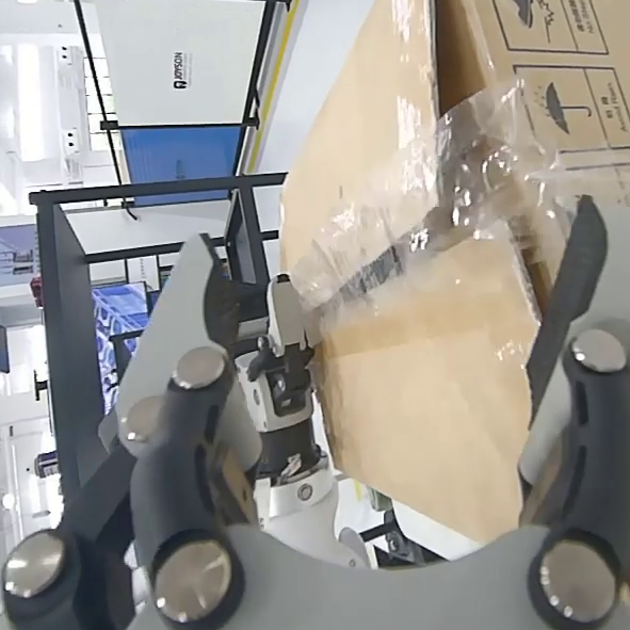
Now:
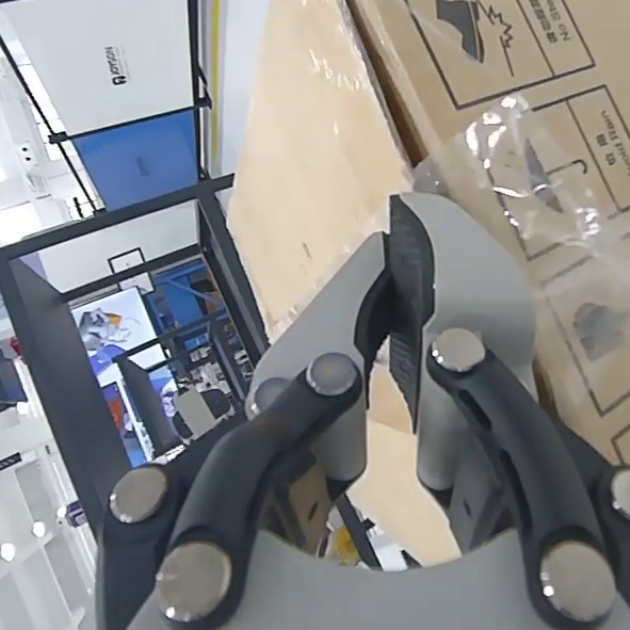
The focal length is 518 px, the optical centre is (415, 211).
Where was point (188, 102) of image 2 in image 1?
[237, 119]
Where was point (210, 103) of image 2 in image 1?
[258, 124]
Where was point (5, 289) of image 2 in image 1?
[43, 232]
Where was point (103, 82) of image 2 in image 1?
[165, 84]
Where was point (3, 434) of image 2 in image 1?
out of view
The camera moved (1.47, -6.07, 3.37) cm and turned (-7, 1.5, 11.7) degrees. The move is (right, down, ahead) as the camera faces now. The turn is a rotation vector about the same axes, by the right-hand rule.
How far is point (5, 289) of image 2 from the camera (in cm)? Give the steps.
Same point in image 1: (43, 232)
Lens distortion: too large to triangulate
Depth by eye ≈ 78.8 cm
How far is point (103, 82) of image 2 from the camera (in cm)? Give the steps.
Same point in image 1: (165, 84)
Lens distortion: too large to triangulate
Depth by eye ≈ 301.2 cm
